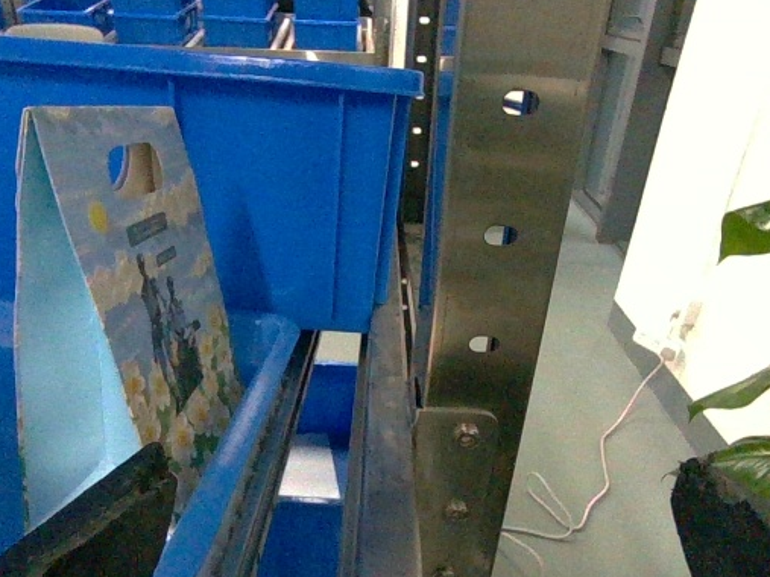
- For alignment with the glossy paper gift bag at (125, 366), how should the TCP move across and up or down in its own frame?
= Left by 9.7 cm / down by 5.0 cm
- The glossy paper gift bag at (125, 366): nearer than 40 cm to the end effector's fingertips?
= Yep
